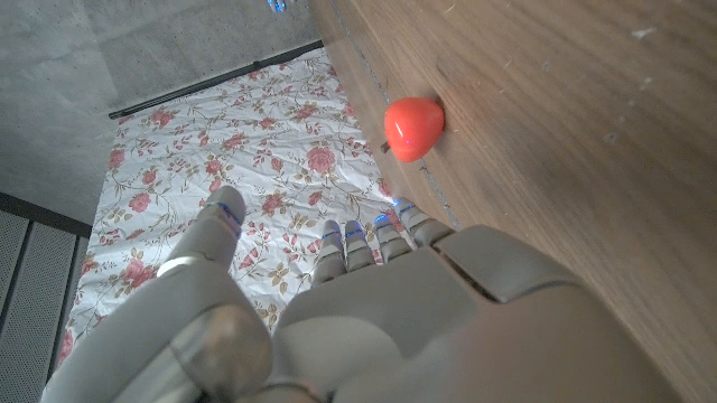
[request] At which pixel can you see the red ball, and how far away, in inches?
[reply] 413,125, 9 inches
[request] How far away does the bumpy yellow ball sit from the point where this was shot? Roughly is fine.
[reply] not in frame
